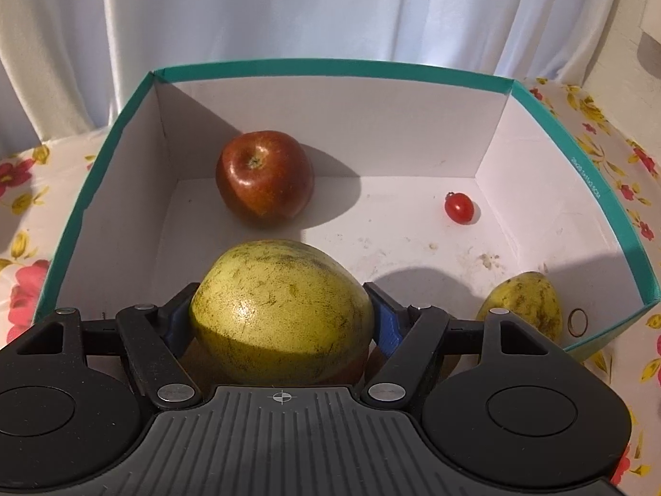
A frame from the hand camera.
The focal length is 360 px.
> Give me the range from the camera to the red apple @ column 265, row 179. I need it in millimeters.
The camera is 235 millimeters from the red apple @ column 265, row 179.
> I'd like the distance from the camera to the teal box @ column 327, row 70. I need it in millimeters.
I'd estimate 237 millimeters.
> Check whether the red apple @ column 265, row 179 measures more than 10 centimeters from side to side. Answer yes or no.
No.
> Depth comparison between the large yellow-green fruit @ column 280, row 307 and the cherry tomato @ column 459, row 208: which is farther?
The cherry tomato is farther.
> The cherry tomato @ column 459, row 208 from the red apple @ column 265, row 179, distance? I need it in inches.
It comes to 6.2 inches.
